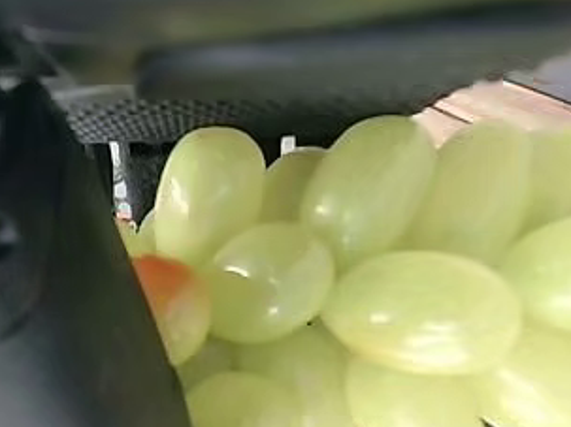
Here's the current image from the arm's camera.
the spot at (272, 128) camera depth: 119 mm
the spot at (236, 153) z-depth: 105 mm
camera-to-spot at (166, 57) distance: 60 mm
